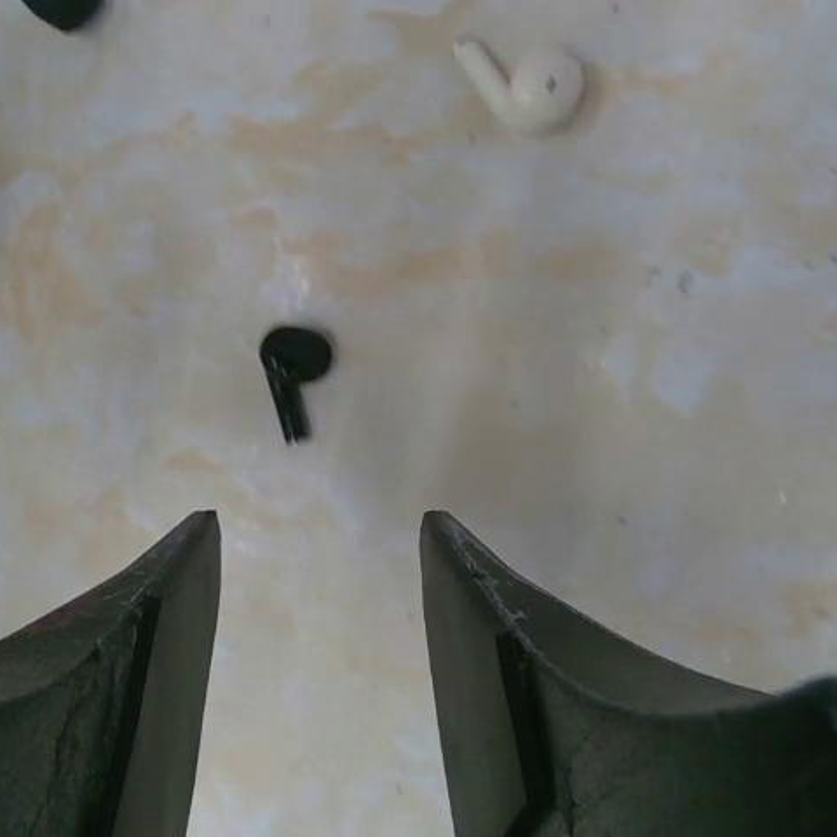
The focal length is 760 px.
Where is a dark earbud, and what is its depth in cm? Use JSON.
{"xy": [295, 353], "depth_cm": 19.2}
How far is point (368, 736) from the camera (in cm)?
20.3
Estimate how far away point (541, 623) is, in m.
0.090
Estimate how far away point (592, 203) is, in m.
0.168
